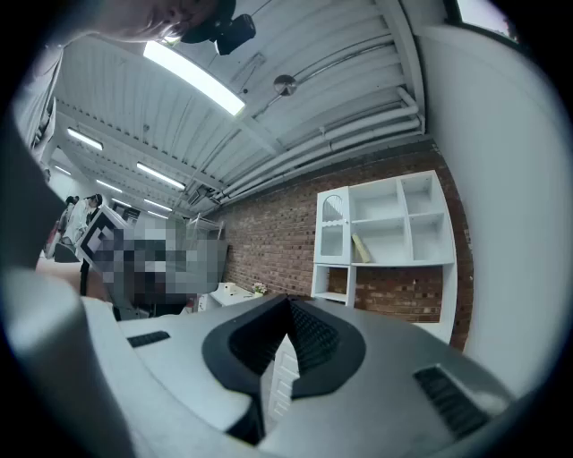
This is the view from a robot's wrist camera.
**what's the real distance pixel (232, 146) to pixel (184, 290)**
around 2.46 meters

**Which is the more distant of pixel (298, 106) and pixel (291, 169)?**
pixel (291, 169)

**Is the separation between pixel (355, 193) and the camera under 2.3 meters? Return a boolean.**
true

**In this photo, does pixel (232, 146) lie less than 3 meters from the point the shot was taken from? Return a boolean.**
true

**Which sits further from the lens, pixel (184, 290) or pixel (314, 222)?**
pixel (314, 222)

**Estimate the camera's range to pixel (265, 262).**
around 1.90 meters

